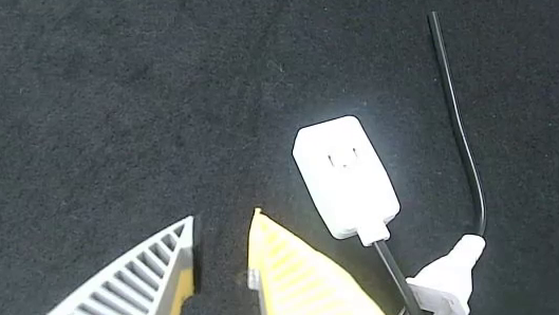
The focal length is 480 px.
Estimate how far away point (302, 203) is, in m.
0.218
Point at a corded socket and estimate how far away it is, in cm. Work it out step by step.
Pixel: (343, 172)
Opposite edges: (321, 123), (374, 241)
Size in the image = sqrt((374 - 321)^2 + (241 - 123)^2) = 129 px
Physical size ≈ 5.5 cm
Depth = focal length * physical size / size in the image = 480 * 5.5 / 129 = 20.5 cm
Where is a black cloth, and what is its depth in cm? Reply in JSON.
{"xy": [113, 67], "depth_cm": 25.2}
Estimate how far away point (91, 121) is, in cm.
23.7
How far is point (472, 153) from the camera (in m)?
0.231
